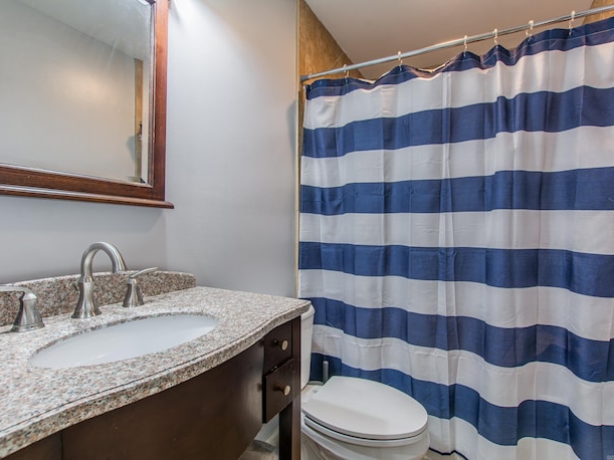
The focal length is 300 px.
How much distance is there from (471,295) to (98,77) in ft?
4.97

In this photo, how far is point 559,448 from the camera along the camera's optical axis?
1132mm

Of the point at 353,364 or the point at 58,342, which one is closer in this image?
the point at 58,342

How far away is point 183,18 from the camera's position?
102 cm

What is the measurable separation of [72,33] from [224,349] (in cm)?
89

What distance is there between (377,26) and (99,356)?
2.12 metres

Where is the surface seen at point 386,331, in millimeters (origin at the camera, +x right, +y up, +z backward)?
(382, -490, -1416)

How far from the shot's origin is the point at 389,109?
1.39 m

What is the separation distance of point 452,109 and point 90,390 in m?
1.46

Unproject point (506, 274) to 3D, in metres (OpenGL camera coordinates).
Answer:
(0.77, -0.17, -1.14)

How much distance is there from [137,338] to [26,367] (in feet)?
0.93

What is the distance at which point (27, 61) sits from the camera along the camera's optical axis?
27.0 inches

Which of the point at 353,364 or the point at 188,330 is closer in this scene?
the point at 188,330

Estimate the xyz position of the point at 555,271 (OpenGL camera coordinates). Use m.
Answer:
(0.95, -0.16, -1.13)

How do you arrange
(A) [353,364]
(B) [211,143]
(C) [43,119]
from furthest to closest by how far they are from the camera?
(A) [353,364]
(B) [211,143]
(C) [43,119]

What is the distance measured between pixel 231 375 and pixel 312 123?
1325mm

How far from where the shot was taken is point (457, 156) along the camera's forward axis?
1261 mm

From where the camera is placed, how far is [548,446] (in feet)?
3.78

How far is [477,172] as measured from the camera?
1.23 m

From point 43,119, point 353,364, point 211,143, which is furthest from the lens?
point 353,364

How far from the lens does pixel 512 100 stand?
117cm

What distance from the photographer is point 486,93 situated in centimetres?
122

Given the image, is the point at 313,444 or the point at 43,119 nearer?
the point at 43,119
